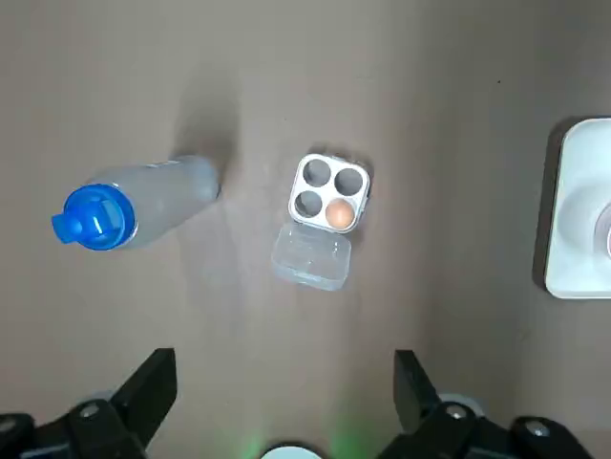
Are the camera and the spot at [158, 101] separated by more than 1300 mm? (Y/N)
N
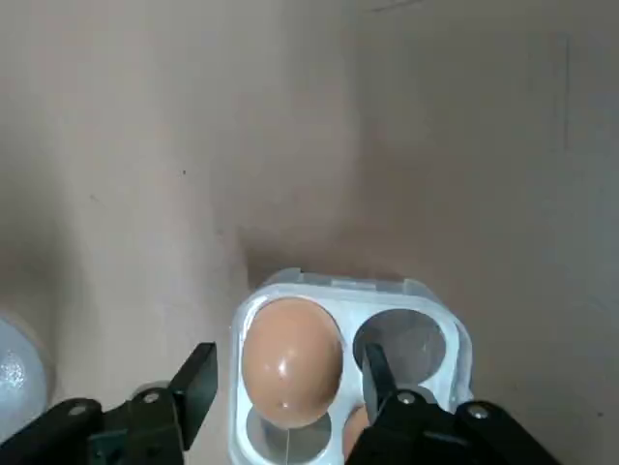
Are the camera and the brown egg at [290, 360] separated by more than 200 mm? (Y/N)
N
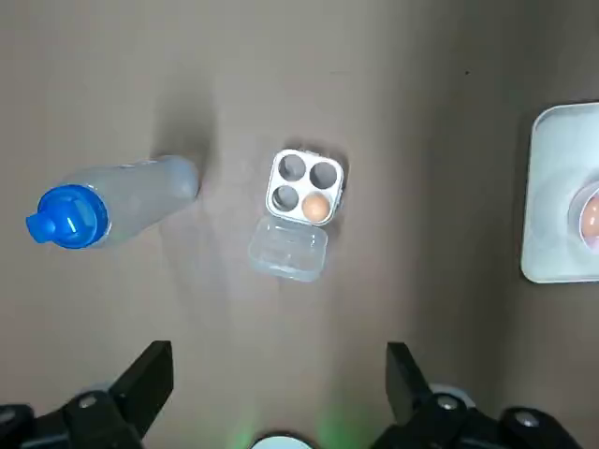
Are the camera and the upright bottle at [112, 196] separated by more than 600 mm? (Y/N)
N
